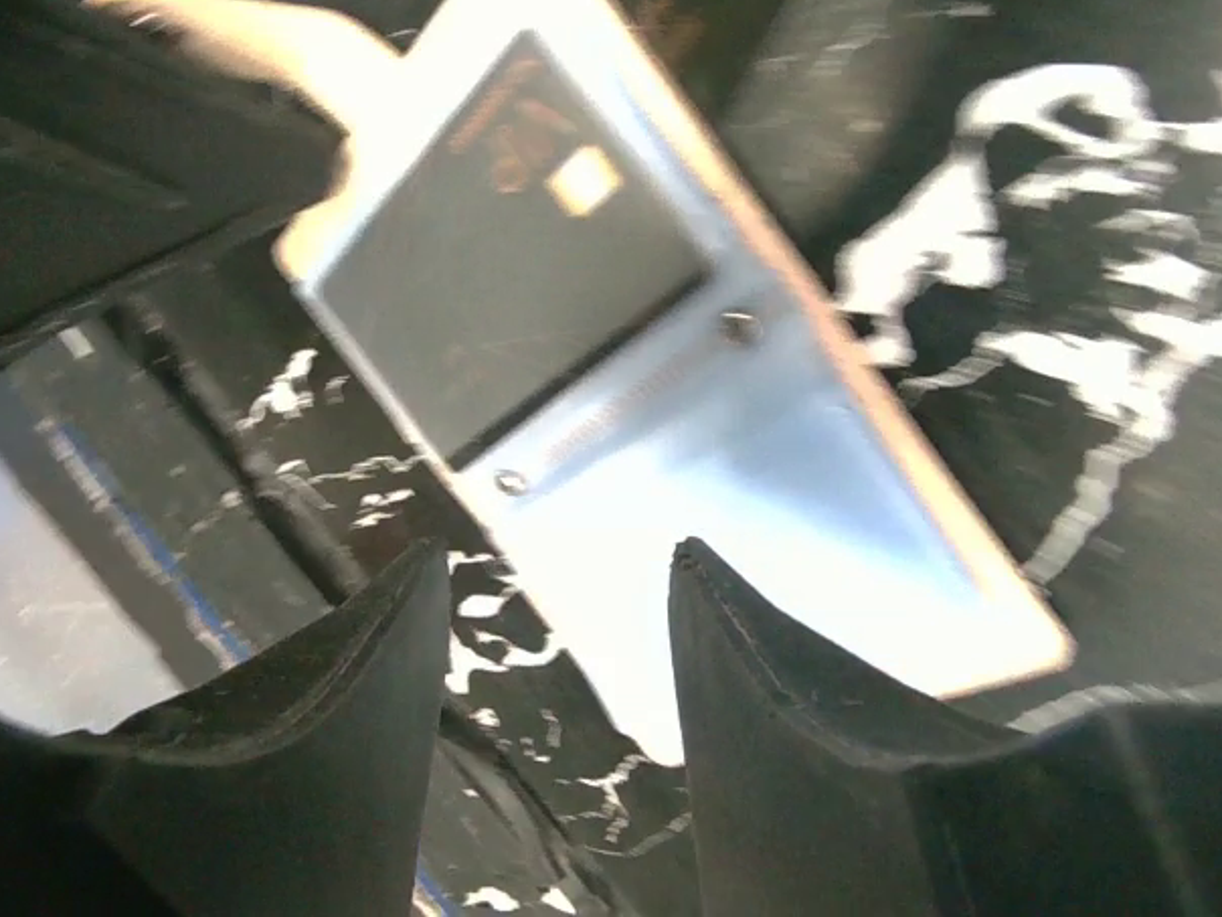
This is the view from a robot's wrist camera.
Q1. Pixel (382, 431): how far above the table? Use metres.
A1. 0.000

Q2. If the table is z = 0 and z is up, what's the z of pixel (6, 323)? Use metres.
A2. 0.079

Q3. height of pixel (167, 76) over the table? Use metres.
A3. 0.039

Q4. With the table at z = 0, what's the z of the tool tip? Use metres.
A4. 0.044

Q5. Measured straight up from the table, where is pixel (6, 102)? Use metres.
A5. 0.065

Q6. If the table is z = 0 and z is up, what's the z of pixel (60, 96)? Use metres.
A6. 0.057

